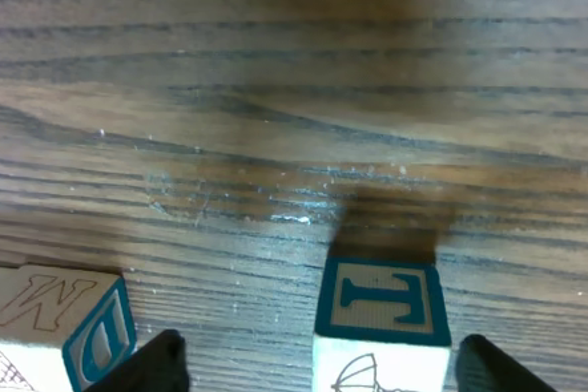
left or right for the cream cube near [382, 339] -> right
